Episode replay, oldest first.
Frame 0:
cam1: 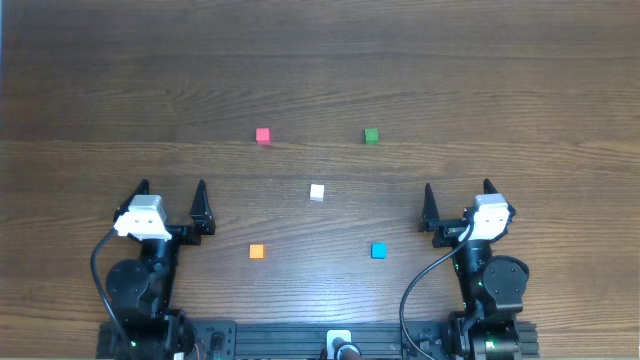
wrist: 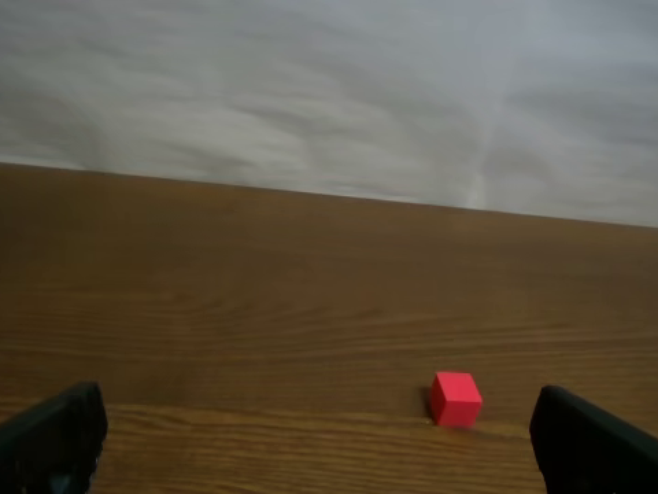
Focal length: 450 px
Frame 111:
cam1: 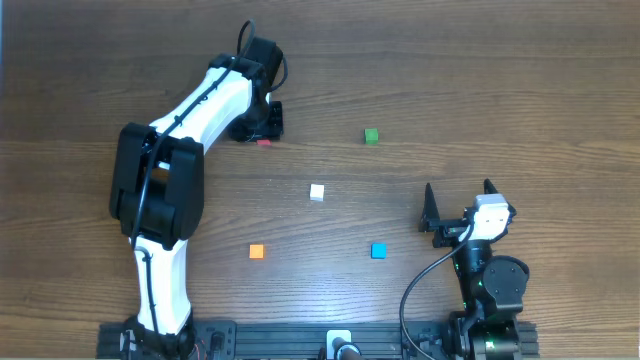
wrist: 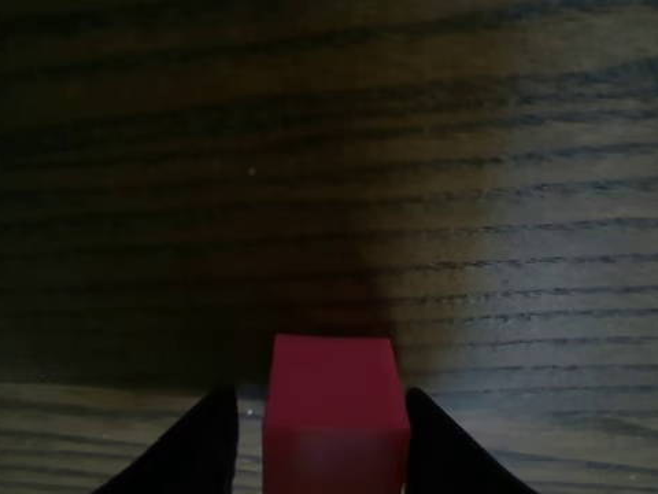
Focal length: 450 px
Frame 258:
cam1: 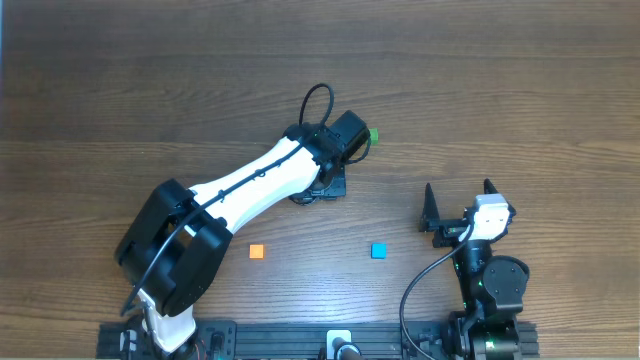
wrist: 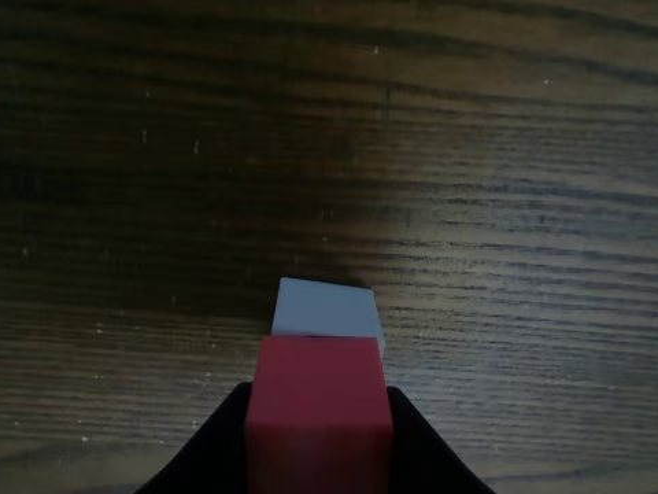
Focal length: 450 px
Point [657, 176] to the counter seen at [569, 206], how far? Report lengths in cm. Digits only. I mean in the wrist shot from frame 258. 2.3
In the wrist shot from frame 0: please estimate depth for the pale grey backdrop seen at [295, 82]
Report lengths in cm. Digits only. 58.3
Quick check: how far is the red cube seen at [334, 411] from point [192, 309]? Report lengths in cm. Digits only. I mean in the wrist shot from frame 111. 4.0
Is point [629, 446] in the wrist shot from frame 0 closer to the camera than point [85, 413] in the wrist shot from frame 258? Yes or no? Yes
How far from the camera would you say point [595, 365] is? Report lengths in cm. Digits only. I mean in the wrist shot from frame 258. 13.7
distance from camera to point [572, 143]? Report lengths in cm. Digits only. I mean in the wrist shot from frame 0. 63.8
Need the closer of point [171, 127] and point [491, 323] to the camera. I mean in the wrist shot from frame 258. point [171, 127]
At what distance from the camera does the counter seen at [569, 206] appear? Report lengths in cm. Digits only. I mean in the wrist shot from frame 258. 12.0
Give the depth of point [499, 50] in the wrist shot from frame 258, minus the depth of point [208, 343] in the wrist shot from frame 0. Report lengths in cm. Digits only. -25.1
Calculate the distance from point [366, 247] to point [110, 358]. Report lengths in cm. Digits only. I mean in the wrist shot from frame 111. 6.5
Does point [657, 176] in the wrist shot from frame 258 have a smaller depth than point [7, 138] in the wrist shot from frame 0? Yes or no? Yes
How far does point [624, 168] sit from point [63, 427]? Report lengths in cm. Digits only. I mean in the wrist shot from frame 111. 14.2
